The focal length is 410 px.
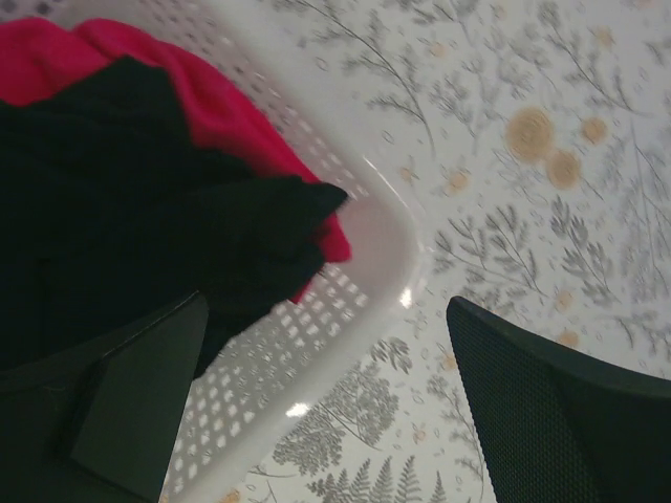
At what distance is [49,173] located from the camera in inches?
6.65

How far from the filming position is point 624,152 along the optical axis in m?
0.32

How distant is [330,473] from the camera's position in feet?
1.07

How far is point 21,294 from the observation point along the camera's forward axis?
162 millimetres

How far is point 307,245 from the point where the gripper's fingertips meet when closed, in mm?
52

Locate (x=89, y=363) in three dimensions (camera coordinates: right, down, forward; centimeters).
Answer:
(-4.9, 2.2, 8.4)

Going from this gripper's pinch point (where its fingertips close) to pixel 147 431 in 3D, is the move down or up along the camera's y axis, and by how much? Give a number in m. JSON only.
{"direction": "down", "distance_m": 0.027}

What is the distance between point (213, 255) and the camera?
171 millimetres

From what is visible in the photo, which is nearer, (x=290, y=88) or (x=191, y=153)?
(x=191, y=153)

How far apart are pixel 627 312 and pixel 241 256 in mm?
344

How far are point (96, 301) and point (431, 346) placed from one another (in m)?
0.24

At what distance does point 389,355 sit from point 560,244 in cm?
16.4

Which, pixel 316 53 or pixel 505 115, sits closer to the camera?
pixel 316 53

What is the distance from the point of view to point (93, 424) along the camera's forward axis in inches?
3.18

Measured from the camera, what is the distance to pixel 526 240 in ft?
1.05

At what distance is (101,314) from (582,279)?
0.35m

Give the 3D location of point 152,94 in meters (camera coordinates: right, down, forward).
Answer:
(-0.081, -0.074, 0.189)

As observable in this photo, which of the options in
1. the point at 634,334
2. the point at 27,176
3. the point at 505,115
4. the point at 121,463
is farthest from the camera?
the point at 634,334

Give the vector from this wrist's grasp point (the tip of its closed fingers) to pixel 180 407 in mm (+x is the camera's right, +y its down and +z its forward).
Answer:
(-44, 29, -22)

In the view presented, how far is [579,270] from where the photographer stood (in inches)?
13.13

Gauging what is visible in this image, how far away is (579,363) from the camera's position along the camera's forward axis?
0.09m

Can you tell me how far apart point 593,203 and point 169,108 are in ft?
1.05

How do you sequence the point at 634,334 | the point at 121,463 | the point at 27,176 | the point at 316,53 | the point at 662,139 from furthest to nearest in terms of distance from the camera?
the point at 634,334, the point at 662,139, the point at 316,53, the point at 27,176, the point at 121,463

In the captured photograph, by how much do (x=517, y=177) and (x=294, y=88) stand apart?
0.18 meters

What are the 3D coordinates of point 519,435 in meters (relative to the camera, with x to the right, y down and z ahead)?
(0.044, 0.041, 0.093)

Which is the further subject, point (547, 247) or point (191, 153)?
point (547, 247)

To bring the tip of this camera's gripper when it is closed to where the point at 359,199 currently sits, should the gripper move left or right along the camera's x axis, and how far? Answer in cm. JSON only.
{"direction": "right", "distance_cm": 2.4}
